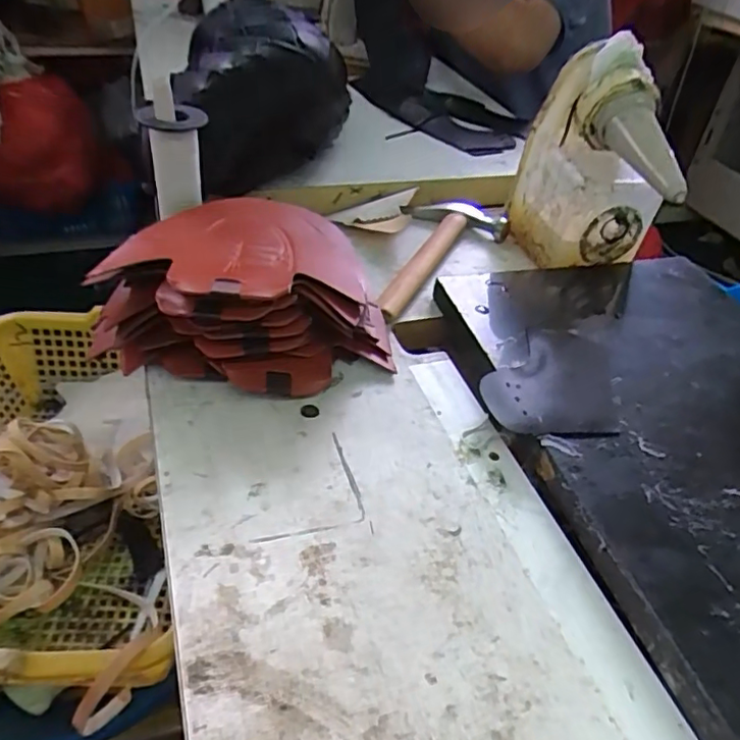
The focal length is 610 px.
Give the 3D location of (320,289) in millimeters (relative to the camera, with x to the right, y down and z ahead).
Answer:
(-37, -61, 460)

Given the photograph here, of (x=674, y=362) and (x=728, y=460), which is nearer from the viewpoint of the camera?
(x=728, y=460)

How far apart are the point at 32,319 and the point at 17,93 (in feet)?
3.480

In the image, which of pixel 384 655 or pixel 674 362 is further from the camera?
pixel 674 362

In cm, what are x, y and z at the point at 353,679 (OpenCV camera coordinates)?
(-0.9, 16.9, 33.2)

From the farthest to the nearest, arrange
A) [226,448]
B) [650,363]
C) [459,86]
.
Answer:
[459,86], [650,363], [226,448]

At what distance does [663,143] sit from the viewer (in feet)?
1.878

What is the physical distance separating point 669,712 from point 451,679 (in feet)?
0.401

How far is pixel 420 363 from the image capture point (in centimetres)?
54.3

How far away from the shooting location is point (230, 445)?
1.469ft

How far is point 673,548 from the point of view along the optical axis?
39.2 cm

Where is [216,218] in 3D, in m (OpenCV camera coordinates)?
(-0.134, -0.132, 0.532)

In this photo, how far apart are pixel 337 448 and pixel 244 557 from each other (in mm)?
109

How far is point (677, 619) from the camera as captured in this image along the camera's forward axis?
1.155 feet

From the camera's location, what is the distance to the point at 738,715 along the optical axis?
0.315 m

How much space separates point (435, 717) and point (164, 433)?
26.2 centimetres

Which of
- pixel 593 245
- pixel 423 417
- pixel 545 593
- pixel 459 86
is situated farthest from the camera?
pixel 459 86

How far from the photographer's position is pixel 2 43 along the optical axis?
1488mm

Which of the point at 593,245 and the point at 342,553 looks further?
the point at 593,245

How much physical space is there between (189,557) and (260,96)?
541mm

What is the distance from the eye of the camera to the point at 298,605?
36.0cm

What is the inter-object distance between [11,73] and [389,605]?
5.810 feet

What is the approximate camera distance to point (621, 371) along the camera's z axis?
1.723 feet
